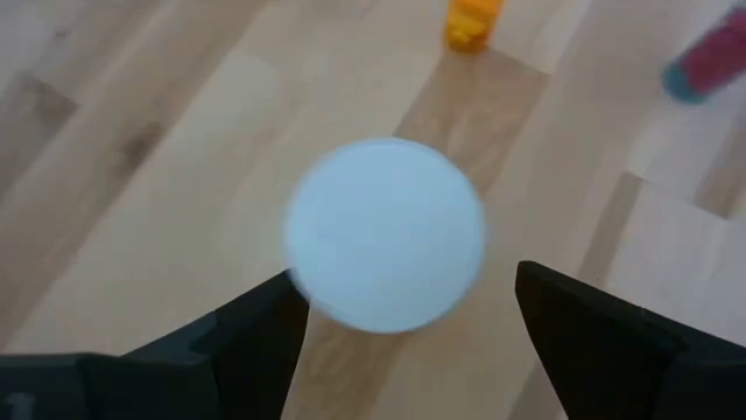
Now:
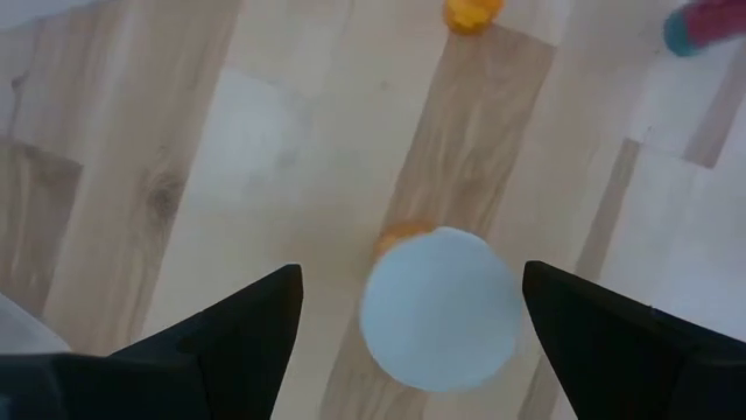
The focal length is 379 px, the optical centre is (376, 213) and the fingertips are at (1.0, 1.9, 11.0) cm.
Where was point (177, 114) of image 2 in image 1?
[181, 78]
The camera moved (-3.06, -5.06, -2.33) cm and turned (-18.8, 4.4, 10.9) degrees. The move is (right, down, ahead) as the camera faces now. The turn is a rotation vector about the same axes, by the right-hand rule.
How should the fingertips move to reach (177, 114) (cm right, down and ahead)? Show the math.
In image 1: (181, 78)
Lens distortion: small
With the camera's turn undone = (181, 78) rotated by (18.8, -4.4, -10.9) degrees = (60, -42)
Disparity in y = -42 - 114 = -156 px
Pixels from centre = -42 - 213 = -255 px
Depth = (focal length * move down - pixels from centre * move ahead) / disparity = (379 * (-5.06) - (-255) * (-2.33)) / (-156) = (-1917.74 - 594.15) / (-156) = -2511.89 / (-156) = 16.1 cm
Right of the camera = (x - centre x) * depth / focal length = (177 - 376) * 16.1 / 379 = -8.5 cm
Down from the camera = (y - centre y) * depth / focal length = (114 - 213) * 16.1 / 379 = -4.2 cm
Offset = (right, down, depth) - fingertips = (-8.5, -4.2, 16.1) - (1.0, 1.9, 11.0) = (-9.5, -6.1, 5.1) cm
Between the fingers? no
